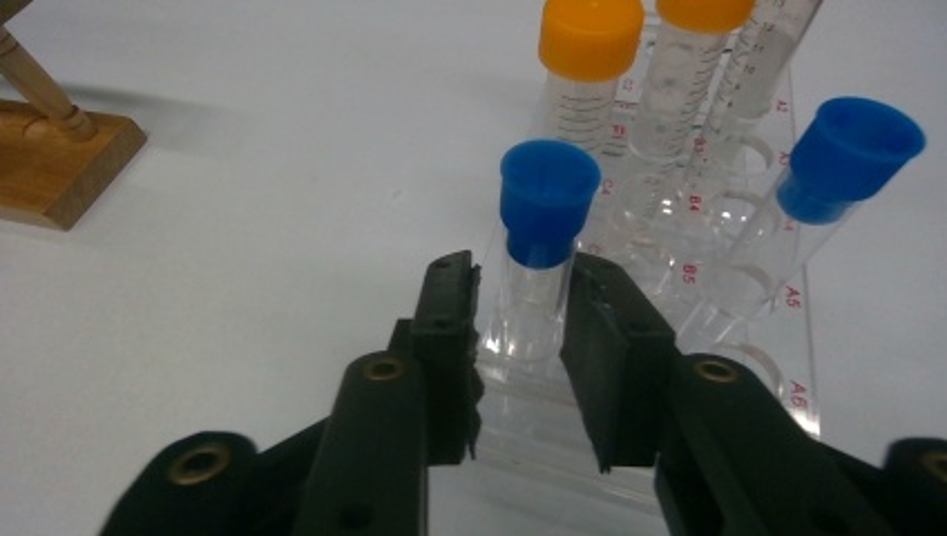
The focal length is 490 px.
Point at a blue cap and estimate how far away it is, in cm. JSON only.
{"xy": [550, 173], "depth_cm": 6.6}
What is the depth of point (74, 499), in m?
0.167
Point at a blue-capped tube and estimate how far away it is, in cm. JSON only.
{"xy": [863, 139], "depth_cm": 8.1}
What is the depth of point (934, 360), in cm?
17.6
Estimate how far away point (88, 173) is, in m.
0.238
